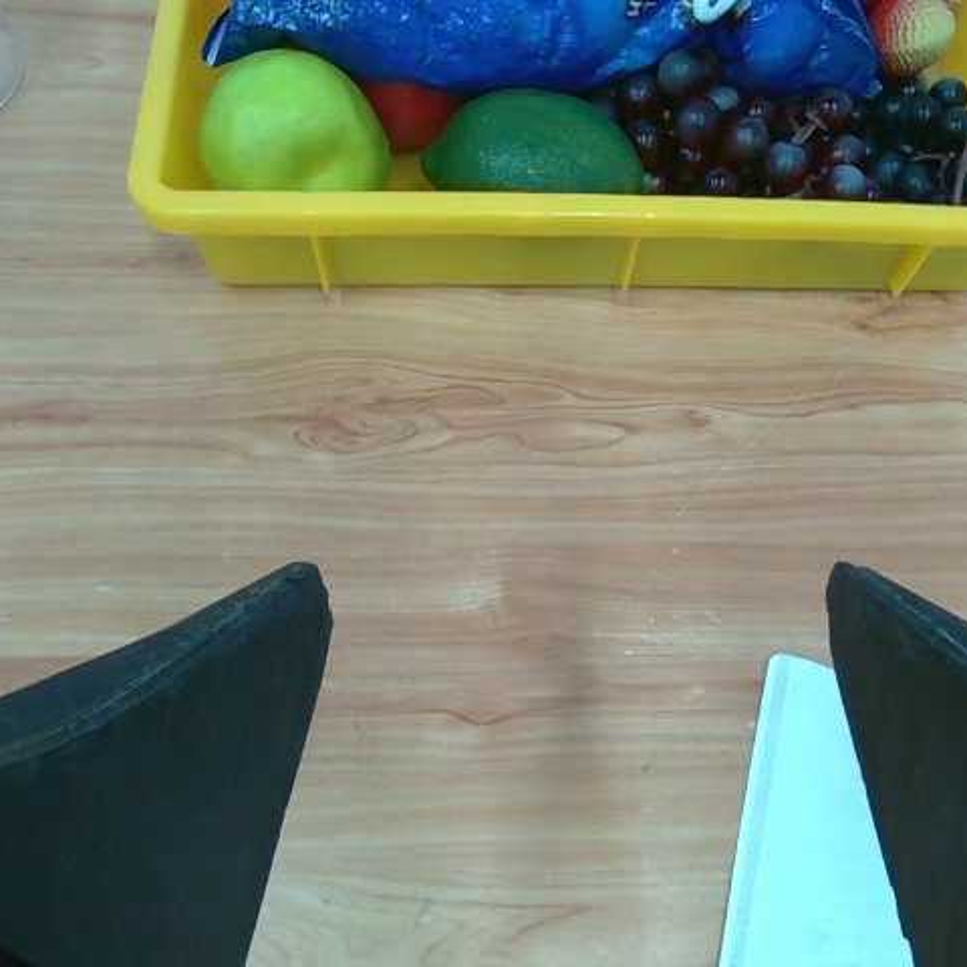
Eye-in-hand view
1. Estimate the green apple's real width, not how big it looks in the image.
The breadth of the green apple is about 6.3cm.
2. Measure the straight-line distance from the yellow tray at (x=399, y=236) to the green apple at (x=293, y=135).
A string stretched from the yellow tray at (x=399, y=236) to the green apple at (x=293, y=135) would measure 5.1cm.
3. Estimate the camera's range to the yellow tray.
From the lens, the yellow tray is about 33.4cm away.
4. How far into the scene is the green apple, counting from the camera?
The distance between the lens and the green apple is 31.4cm.
